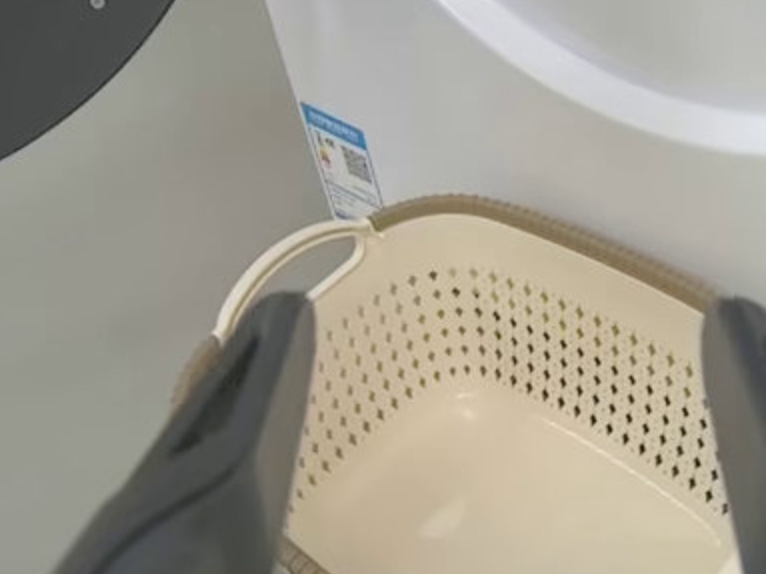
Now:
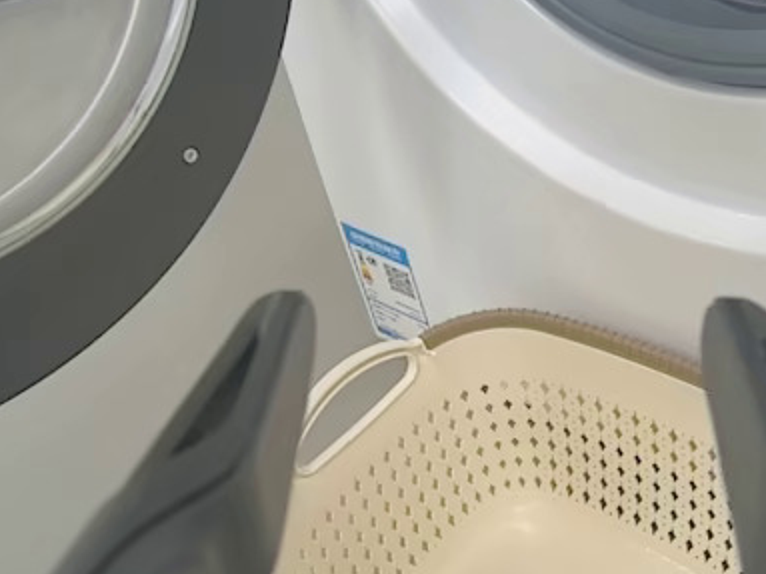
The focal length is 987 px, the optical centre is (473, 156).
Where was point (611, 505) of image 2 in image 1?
[552, 393]
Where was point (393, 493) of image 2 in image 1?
[335, 368]
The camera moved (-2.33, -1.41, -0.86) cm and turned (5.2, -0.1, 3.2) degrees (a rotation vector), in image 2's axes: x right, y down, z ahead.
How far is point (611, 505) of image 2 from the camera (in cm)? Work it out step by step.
In image 1: (552, 393)
Lens distortion: small
With the camera's turn undone = (552, 393) rotated by (-5.2, 0.1, -3.2) degrees = (572, 485)
Parallax in x = 572 - 611 = -39 px
Pixels from centre = 572 - 473 = 99 px
Depth = (focal length * move right - pixels from centre * move ahead) / parallax = (987 * (-2.33) - 99 * (-0.86)) / (-39) = (-2299.71 - (-85.14)) / (-39) = -2214.57 / (-39) = 56.8 cm
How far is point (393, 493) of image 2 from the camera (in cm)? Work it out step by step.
In image 1: (335, 368)
Lens distortion: small
With the camera's turn undone = (335, 368) rotated by (-5.2, 0.1, -3.2) degrees = (348, 471)
Parallax in x = 348 - 393 = -45 px
Pixels from centre = 348 - 473 = -125 px
Depth = (focal length * move right - pixels from centre * move ahead) / parallax = (987 * (-2.33) - (-125) * (-0.86)) / (-45) = (-2299.71 - 107.5) / (-45) = -2407.21 / (-45) = 53.5 cm
